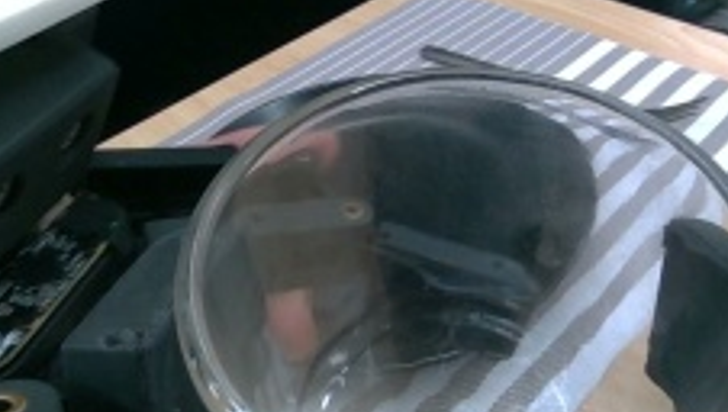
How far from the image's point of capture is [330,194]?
0.105 metres

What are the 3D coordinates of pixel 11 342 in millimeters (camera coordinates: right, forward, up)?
(-57, 115, -22)

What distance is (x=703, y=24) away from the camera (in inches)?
66.21

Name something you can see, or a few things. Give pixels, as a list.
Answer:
- glass (475, 320)

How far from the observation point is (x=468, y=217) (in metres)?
0.117

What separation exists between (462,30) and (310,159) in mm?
422

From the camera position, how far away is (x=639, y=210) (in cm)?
9.3

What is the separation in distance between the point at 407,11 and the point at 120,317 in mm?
479

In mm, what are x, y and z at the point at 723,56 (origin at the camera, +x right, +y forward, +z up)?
(224, 426, 93)

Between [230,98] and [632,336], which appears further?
[230,98]

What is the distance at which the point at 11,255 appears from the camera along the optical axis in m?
0.127

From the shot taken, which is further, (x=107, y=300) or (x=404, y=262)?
(x=404, y=262)

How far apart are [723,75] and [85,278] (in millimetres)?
399

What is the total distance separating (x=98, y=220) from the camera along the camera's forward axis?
13.8cm

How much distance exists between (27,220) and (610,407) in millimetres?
100

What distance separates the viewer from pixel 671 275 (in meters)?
0.089

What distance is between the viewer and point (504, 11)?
1.665 ft

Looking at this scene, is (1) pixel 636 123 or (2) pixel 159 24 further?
(2) pixel 159 24
